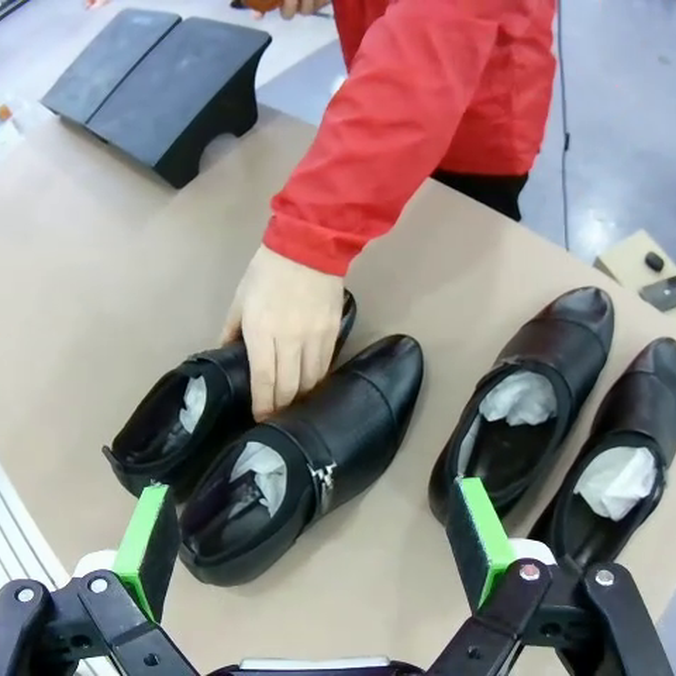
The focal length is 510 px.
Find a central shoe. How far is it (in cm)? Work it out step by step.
Position in the image: (197, 407)
Endpoints: (126, 488), (247, 358)
Size in pixels = sqrt((247 - 126)**2 + (488 - 358)**2) = 178 px
Physical size ~ 15.0 cm
Depth = focal length * physical size / size in pixels = 510 * 15.0 / 178 = 43.0 cm
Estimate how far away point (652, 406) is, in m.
0.351
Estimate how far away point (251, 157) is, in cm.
66.5
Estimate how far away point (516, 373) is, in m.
0.370
